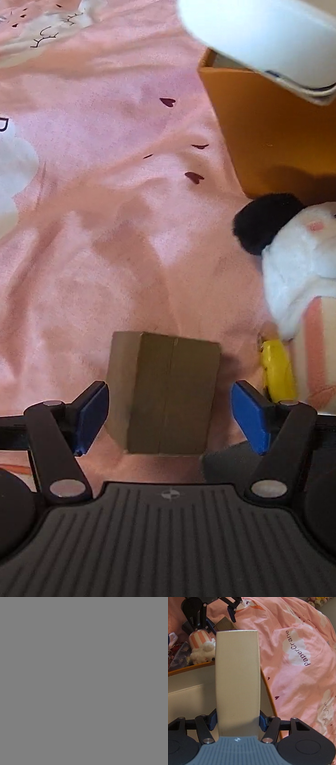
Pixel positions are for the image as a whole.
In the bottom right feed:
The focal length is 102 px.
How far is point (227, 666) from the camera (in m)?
0.097
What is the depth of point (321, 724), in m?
0.321
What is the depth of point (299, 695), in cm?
28.6
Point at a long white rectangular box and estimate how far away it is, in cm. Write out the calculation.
Location: (237, 672)
Opposite edges: (215, 684), (260, 683)
Size in the image = √((260 − 215)² + (684 − 683)²) = 45 px
True size ≈ 4.5 cm
Depth = focal length × true size ÷ size in the image = 102 × 4.5 ÷ 45 = 10.2 cm
